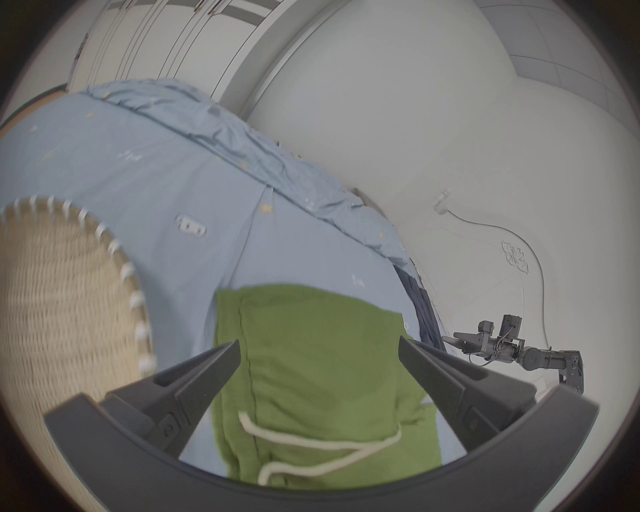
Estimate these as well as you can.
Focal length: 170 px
I need to know: is the point at (324, 316) over 20 cm from the camera?
Yes
is the point at (287, 227) more distant from the lens than the point at (455, 267)
No
How far back from the lens is the point at (433, 166)?
Estimated at 134.4 cm.
Along the viewing direction, how far away is the point at (305, 313)?
About 25.8 cm from the camera.
Along the viewing direction, how far away is the point at (185, 127)?
Estimated at 33.2 cm.
